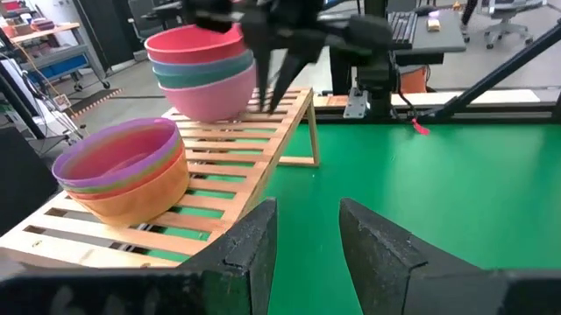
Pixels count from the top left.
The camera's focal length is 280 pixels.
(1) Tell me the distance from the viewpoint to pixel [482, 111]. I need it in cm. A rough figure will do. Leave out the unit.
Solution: 66
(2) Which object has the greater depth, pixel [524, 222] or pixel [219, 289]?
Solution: pixel [524, 222]
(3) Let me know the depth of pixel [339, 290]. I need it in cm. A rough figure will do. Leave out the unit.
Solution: 37
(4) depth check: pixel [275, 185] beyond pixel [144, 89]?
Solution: no
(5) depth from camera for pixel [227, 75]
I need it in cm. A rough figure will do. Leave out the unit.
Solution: 38
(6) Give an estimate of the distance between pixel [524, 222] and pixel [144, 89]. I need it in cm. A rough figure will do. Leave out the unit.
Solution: 451
